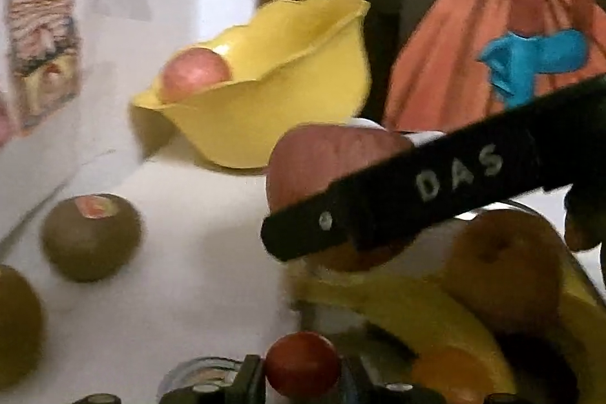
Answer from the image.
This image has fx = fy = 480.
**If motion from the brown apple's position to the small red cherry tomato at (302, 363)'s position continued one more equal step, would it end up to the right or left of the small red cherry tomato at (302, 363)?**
left

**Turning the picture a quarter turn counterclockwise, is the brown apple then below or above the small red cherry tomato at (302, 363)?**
above

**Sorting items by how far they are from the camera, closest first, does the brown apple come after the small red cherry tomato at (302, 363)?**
yes

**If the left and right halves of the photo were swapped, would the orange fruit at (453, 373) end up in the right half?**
no

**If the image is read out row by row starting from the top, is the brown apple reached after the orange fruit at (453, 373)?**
no

